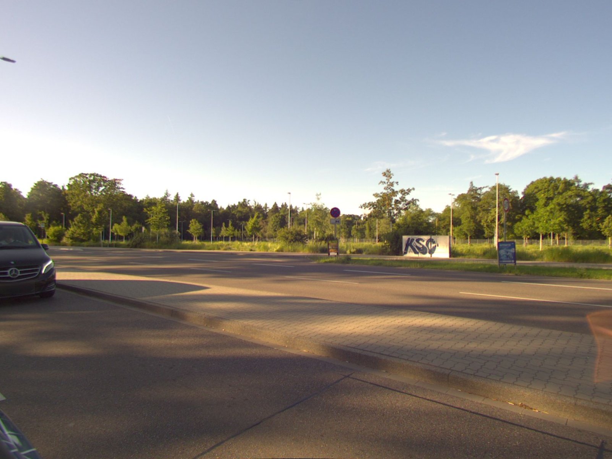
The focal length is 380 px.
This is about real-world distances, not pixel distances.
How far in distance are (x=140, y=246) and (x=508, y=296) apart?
45.7 metres

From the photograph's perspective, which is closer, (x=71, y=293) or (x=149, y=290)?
(x=149, y=290)

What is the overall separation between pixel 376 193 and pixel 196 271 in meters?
17.2

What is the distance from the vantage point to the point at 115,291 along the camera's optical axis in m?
9.20

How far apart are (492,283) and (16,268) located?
41.3 ft

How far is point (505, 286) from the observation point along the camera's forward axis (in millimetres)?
10833

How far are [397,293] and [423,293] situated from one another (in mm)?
638

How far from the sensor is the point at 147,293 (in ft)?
28.3

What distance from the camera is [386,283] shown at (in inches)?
463

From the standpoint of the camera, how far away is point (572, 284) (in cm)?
1173

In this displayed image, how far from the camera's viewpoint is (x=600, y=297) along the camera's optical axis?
8.87 metres

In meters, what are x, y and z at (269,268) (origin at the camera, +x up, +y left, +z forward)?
(-1.74, 1.64, 17.44)

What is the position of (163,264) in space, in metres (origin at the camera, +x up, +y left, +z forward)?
(-1.84, 7.63, 20.41)

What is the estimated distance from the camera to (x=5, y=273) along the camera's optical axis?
8339 mm

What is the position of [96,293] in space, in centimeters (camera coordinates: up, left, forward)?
(-148, 498, 900)

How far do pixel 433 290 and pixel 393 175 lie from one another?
1952 cm

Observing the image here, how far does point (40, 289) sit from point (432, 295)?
9.28 metres

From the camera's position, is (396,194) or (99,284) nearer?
(99,284)

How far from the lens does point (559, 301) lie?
8273 mm

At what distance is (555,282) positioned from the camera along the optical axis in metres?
11.9

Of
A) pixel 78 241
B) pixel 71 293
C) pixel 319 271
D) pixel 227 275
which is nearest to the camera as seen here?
pixel 71 293

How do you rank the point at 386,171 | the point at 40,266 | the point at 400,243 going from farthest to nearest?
the point at 386,171
the point at 400,243
the point at 40,266

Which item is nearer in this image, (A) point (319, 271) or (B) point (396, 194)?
(A) point (319, 271)
